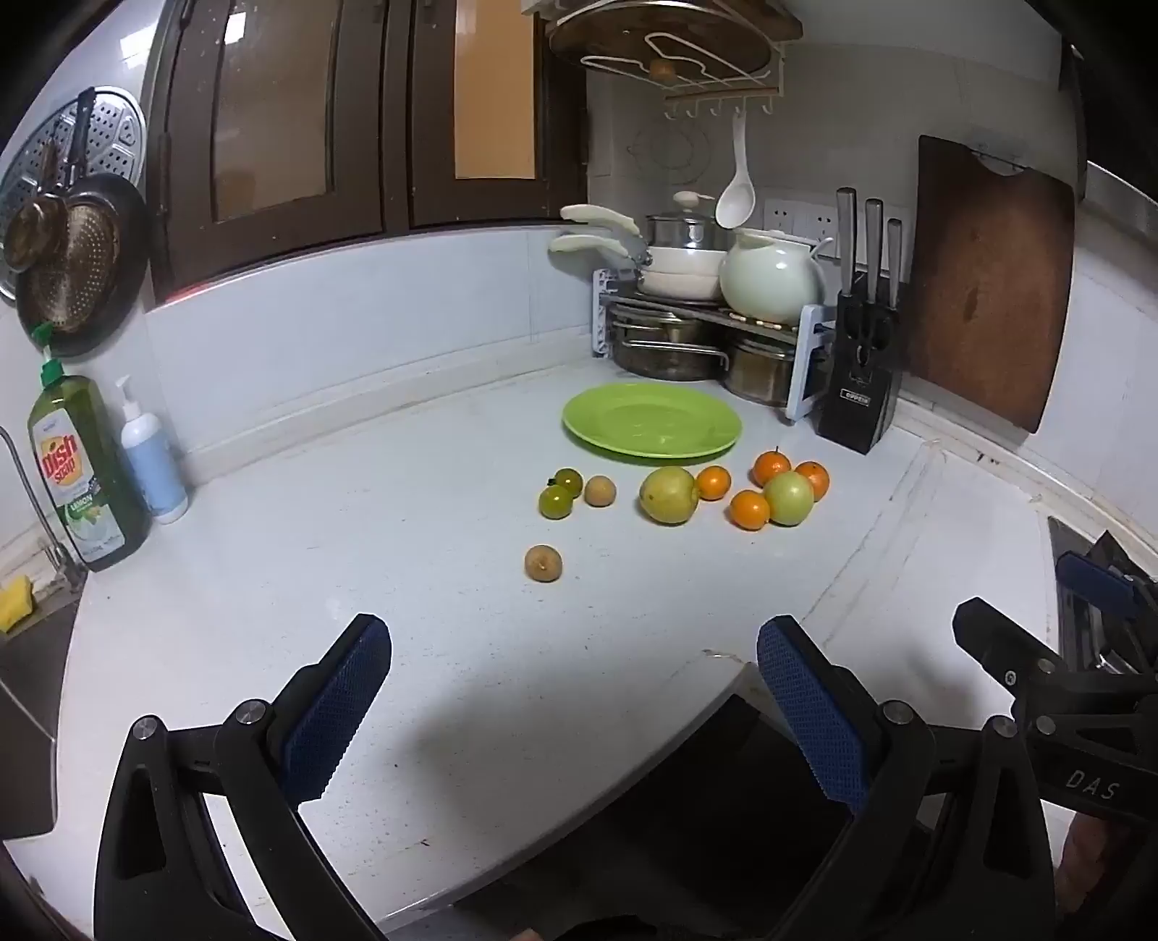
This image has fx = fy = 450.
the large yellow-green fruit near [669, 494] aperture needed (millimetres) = 51
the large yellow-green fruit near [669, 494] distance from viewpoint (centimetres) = 36.1
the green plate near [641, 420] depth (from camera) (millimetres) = 561
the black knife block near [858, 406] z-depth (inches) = 19.1
